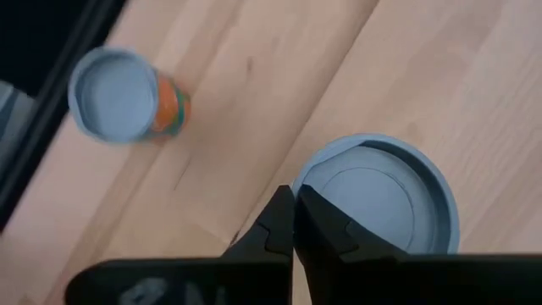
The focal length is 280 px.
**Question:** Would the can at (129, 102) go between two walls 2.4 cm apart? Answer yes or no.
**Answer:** no

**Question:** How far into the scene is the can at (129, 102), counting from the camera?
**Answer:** It's 18.3 cm away.

